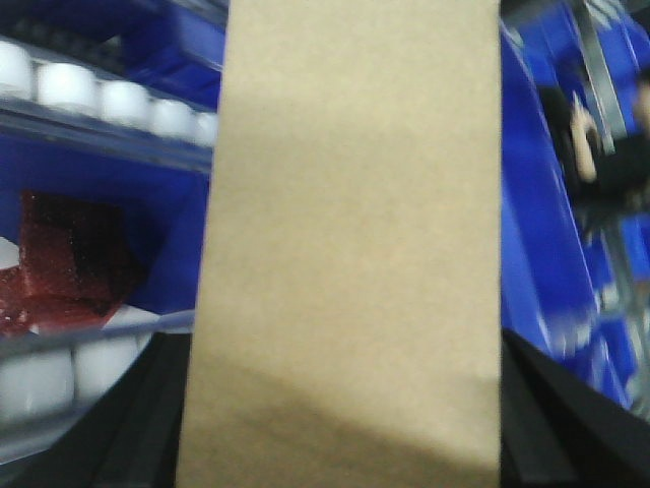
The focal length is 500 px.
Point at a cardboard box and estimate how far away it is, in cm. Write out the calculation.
Location: (350, 233)
Endpoints: (205, 244), (500, 244)
Apparent size = 500 - 205 = 295 px
Real size ~ 5.2 cm
Distance from the camera = focal length * real size / apparent size = 500 * 5.2 / 295 = 8.8 cm
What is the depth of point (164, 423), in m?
0.079
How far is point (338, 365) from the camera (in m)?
0.086
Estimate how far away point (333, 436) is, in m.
0.084
